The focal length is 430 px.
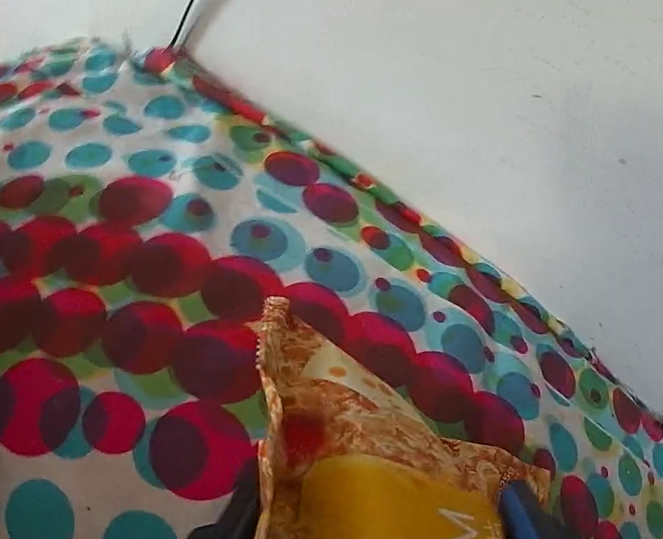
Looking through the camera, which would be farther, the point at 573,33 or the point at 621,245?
the point at 621,245

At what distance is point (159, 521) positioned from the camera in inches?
4.10

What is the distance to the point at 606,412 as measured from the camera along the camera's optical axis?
19.6cm

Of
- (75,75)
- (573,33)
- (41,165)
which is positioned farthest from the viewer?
(75,75)

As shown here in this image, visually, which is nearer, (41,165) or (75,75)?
(41,165)

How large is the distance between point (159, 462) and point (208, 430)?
0.064 ft

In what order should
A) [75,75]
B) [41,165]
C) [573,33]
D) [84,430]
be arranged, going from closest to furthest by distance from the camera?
[84,430]
[573,33]
[41,165]
[75,75]

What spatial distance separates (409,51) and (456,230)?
0.335 ft

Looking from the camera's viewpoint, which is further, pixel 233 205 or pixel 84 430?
pixel 233 205

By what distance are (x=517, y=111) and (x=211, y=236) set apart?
14.9 centimetres

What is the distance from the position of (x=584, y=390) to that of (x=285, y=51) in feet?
0.830

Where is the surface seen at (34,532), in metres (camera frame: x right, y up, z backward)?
(-0.092, -0.069, -0.088)

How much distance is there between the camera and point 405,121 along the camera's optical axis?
216 mm

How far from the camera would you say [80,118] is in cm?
20.5

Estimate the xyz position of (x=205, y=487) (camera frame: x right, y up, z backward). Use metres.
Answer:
(-0.040, -0.064, -0.116)

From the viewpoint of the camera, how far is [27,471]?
9.9 centimetres

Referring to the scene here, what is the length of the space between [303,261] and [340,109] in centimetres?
9.7

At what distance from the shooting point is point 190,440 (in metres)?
0.124

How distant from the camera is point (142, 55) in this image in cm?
25.6

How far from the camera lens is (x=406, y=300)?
19.5cm

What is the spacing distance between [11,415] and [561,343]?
10.26 inches

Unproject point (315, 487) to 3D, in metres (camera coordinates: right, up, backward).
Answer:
(-0.004, -0.047, -0.085)

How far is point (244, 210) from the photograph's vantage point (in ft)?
0.648
